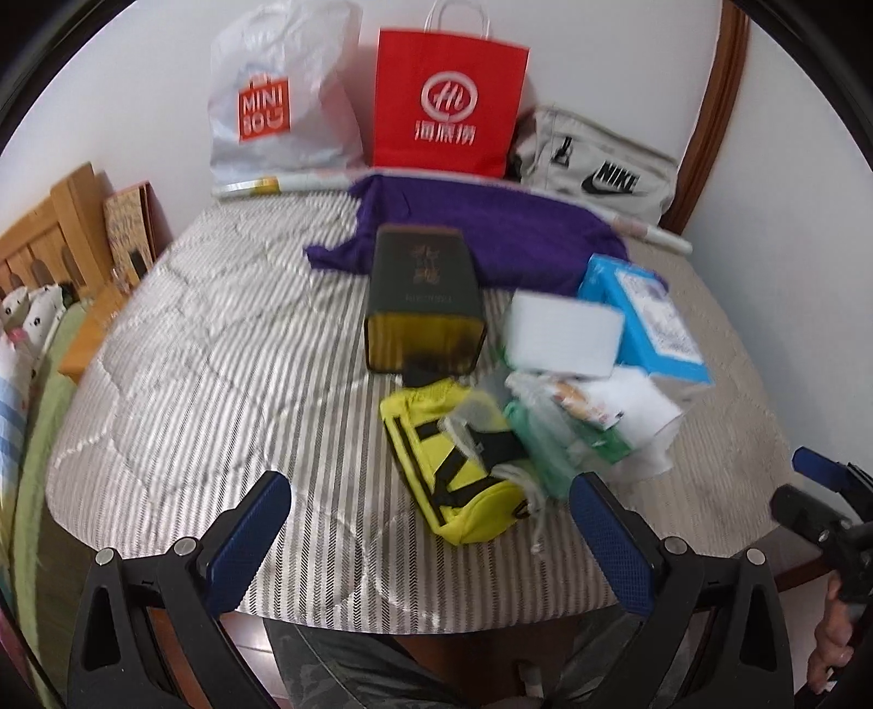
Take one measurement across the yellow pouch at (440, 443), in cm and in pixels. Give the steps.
True size ≈ 10.8 cm
Edge pixels: (411, 388), (492, 539)
Size in pixels = √((492 − 411)² + (539 − 388)²) = 171 px
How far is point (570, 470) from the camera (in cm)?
17.6
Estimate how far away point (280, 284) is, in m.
0.303
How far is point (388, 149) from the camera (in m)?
0.453
